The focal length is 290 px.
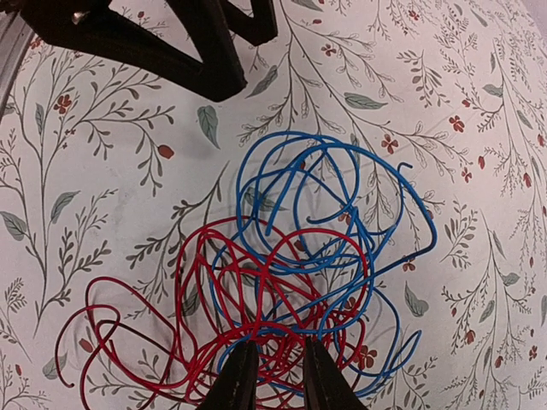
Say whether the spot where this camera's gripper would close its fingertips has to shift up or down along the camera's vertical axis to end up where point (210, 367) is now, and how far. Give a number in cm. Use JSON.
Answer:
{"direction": "down", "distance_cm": 4.3}

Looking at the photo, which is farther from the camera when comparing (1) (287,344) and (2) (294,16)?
(2) (294,16)

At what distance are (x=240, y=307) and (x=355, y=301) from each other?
68 mm

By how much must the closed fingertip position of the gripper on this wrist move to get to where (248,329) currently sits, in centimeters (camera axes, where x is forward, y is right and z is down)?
(5.7, -1.6, 1.7)

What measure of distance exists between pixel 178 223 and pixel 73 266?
0.07 metres

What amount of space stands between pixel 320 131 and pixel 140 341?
17.3cm

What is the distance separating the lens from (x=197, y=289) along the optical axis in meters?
0.16

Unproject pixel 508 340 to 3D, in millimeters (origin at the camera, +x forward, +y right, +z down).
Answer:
(177, 203, 119)

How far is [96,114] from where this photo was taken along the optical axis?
0.551ft

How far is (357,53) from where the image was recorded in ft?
0.68

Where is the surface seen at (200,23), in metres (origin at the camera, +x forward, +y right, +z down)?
(0.077, -0.023, -0.056)

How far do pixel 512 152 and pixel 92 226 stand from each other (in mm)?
353

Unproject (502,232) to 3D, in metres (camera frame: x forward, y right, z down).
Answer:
(0.195, 0.193, 0.025)

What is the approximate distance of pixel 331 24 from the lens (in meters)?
0.21

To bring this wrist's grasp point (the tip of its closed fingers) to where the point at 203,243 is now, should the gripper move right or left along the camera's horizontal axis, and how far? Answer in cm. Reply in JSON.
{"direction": "left", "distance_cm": 4.2}

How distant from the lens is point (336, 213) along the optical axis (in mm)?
175

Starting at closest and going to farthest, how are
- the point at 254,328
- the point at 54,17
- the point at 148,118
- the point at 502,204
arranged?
the point at 54,17
the point at 254,328
the point at 148,118
the point at 502,204

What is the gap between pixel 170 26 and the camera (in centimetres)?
18.9

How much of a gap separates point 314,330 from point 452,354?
11.7 cm

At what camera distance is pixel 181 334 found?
150mm

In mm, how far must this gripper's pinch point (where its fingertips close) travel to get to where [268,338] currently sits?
65

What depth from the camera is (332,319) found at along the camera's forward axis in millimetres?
159

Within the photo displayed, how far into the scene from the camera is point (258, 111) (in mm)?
183

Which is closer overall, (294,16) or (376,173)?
(376,173)

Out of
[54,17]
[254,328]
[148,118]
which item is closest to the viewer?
[54,17]

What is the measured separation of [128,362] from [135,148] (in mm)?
132

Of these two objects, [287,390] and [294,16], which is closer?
[287,390]
